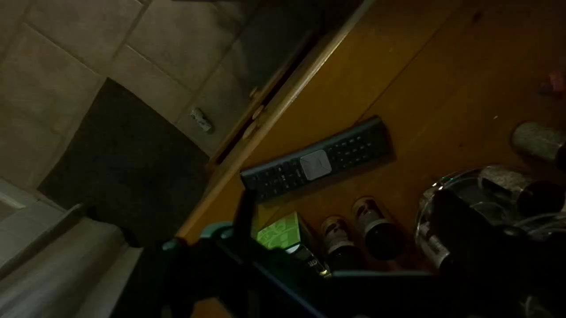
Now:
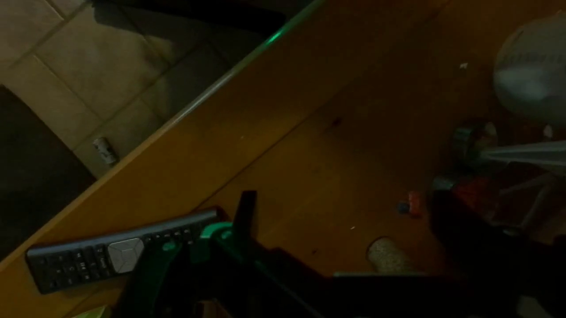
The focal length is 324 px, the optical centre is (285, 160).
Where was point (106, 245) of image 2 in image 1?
[298, 159]
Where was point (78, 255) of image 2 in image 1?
[279, 169]
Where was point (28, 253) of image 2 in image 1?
[242, 174]
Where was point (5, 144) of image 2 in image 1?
[122, 128]
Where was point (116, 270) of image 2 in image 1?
[308, 178]
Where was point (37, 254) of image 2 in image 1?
[249, 173]
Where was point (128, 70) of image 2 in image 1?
[206, 39]
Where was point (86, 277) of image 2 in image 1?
[287, 186]
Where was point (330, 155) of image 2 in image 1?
[471, 52]
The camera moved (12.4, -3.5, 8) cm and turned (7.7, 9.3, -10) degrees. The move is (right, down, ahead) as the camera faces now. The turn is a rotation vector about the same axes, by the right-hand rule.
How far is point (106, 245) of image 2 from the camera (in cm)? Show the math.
In image 1: (298, 159)
Lens distortion: small
With the camera's turn undone = (298, 159) rotated by (-7.7, -9.3, 10) degrees = (241, 200)
Disparity in x = 241 - 106 = 135 px
Pixels from centre = 241 - 285 = -44 px
Depth = (focal length × move right - pixels from centre × move ahead) / disparity = (324 × 12.4 - (-44) × 8) / 135 = (4017.6 - (-352)) / 135 = 4369.6 / 135 = 32.4 cm
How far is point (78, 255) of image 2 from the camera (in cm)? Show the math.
In image 1: (279, 169)
Lens distortion: small
With the camera's turn undone = (279, 169) rotated by (-7.7, -9.3, 10) degrees = (220, 207)
Disparity in x = 220 - 78 = 142 px
Pixels from centre = 220 - 285 = -65 px
Depth = (focal length × move right - pixels from centre × move ahead) / disparity = (324 × 12.4 - (-65) × 8) / 142 = (4017.6 - (-520)) / 142 = 4537.6 / 142 = 32.0 cm
